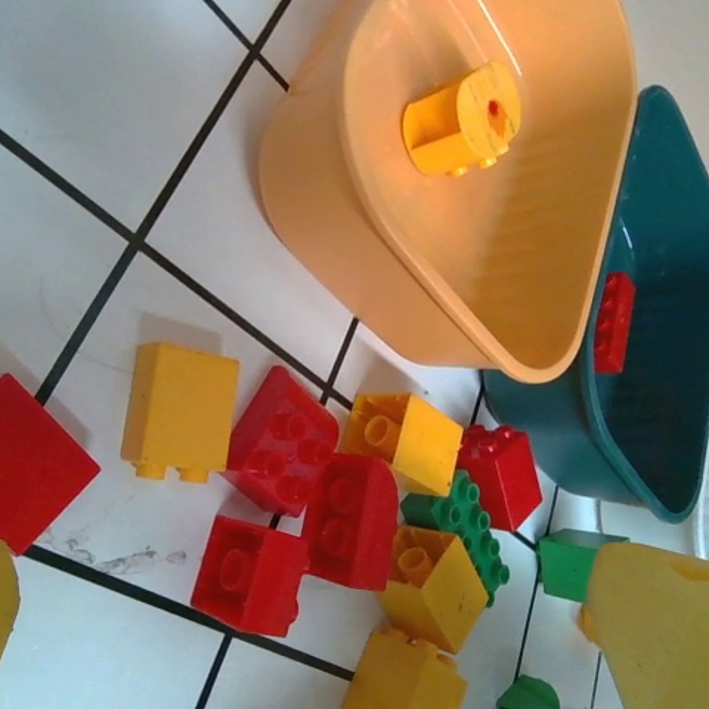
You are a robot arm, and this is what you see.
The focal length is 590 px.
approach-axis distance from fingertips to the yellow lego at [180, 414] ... 9 cm
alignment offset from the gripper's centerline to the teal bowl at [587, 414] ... right 13 cm, down 7 cm
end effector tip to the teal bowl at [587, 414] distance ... 22 cm
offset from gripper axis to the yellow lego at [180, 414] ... left 4 cm, down 3 cm
